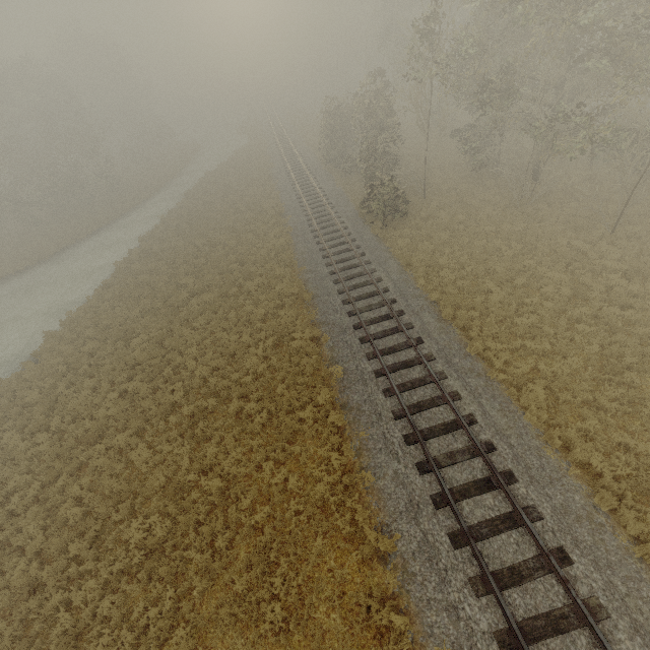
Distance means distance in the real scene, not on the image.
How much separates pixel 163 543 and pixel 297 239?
739 inches

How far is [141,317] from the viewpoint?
20.9 m

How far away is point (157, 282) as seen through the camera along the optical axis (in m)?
23.3

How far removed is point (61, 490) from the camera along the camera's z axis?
41.7ft

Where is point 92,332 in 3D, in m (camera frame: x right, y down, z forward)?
(-14.42, 0.47, 20.19)

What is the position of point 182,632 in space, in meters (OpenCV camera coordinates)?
(-3.70, 7.96, 8.42)

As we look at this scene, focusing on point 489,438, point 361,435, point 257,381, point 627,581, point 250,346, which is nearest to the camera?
point 627,581

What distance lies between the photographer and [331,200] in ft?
88.0

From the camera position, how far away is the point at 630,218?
17953 millimetres

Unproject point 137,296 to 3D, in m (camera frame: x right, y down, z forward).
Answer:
(-12.88, -1.99, 22.34)

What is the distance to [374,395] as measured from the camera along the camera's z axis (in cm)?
1238

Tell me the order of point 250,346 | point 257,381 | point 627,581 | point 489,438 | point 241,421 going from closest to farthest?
point 627,581 < point 489,438 < point 241,421 < point 257,381 < point 250,346

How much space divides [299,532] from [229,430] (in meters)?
5.16

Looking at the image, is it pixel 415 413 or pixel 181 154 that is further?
pixel 181 154

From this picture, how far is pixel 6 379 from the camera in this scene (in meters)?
18.5

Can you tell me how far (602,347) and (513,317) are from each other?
128 inches

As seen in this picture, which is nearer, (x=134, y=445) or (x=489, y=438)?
(x=489, y=438)

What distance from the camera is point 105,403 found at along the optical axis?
51.8ft

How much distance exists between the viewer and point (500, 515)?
8734 millimetres

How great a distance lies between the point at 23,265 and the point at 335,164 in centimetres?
3222

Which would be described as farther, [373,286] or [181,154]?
[181,154]
